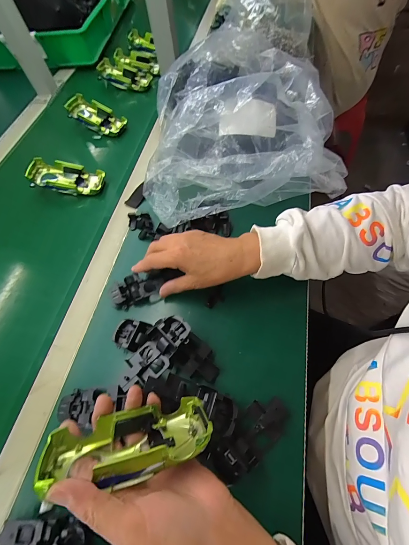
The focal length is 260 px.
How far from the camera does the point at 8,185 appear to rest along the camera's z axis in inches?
29.13

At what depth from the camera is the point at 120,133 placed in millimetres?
594

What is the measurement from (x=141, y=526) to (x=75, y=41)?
0.990 meters

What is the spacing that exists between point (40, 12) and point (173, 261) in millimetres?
923

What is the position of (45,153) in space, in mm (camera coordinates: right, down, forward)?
(-507, -381, 834)

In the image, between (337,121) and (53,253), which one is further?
(337,121)

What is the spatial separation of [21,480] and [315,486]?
34.7cm

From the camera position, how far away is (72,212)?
20.03 inches

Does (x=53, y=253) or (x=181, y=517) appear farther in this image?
(x=53, y=253)

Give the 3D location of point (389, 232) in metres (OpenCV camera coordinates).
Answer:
(0.209, -0.045, 0.295)

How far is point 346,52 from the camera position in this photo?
0.868m

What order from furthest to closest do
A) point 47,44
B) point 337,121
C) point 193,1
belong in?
point 193,1, point 337,121, point 47,44

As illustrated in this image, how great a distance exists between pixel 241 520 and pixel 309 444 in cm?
18.8

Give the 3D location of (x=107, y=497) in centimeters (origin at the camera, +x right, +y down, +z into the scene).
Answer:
(-6.5, 15.2, 17.6)

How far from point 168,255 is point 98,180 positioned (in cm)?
30.3

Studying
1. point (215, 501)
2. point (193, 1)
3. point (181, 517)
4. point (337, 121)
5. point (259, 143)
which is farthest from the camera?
point (193, 1)

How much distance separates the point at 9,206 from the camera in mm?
718

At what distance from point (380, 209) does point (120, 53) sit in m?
0.777

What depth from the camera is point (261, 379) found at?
330 mm

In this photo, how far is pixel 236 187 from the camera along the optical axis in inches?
17.66

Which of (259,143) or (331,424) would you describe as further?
(259,143)

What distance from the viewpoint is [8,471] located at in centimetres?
29.9

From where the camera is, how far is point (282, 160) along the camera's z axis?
39.2cm
